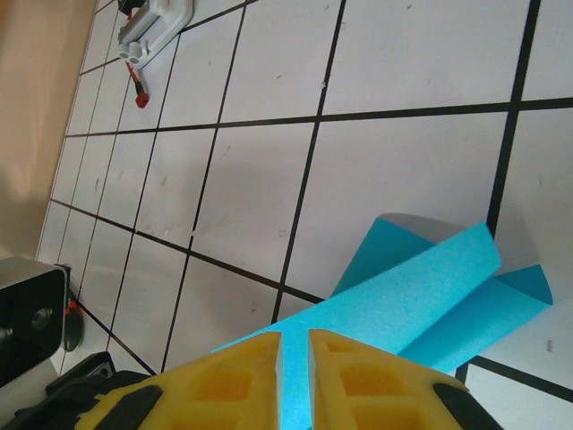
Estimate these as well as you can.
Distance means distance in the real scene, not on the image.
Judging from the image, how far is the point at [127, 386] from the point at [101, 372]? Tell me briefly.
1.6 in or so.

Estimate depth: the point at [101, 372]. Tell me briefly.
The depth is 7.5 in.

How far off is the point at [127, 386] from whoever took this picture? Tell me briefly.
Approximately 6.4 in.

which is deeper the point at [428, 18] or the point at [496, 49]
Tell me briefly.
It's the point at [428, 18].

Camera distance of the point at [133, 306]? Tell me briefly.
Roughly 12.4 in from the viewpoint.

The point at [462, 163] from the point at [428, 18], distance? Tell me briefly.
It's about 3.0 in.

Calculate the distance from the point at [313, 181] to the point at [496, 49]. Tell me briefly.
Looks like 4.1 in.

